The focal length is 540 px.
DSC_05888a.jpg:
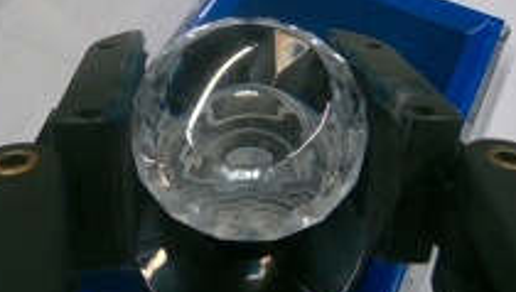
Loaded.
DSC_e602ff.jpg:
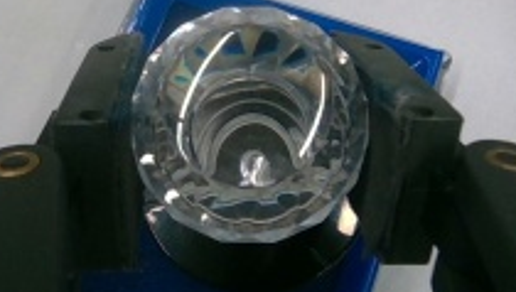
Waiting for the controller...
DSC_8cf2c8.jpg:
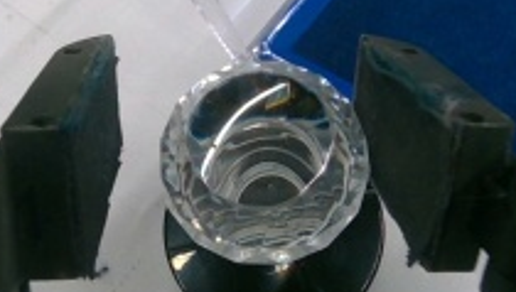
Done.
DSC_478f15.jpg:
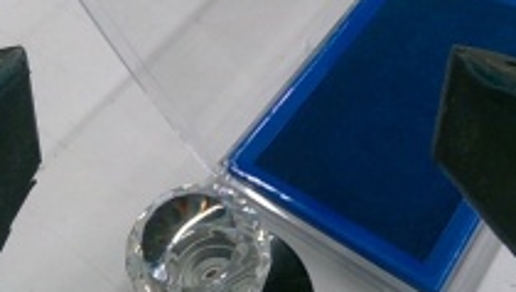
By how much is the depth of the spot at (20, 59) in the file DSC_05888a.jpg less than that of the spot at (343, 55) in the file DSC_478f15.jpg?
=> 4.9 cm
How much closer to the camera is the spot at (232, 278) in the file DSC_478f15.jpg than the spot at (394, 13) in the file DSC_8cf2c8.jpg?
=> 2.9 cm
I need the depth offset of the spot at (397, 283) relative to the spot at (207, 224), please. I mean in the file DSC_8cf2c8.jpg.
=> 5.3 cm
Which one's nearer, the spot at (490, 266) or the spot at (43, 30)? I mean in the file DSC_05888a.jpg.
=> the spot at (490, 266)
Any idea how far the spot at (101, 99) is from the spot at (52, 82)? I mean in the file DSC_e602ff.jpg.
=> 8.6 cm
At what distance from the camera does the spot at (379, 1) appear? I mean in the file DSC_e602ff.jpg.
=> 16.3 cm
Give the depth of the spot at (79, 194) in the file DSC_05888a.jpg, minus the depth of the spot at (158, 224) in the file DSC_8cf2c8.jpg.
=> -7.3 cm
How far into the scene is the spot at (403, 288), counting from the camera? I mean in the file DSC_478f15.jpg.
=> 17.1 cm
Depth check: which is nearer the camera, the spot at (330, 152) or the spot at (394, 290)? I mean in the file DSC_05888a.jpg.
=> the spot at (330, 152)
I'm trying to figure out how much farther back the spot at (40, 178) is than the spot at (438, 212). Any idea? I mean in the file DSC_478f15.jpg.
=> 4.4 cm
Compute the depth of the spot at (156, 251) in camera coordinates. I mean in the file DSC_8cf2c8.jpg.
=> 15.0 cm
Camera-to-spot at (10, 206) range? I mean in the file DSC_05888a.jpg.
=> 6.5 cm
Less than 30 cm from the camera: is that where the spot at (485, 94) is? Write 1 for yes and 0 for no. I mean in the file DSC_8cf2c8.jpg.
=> 1
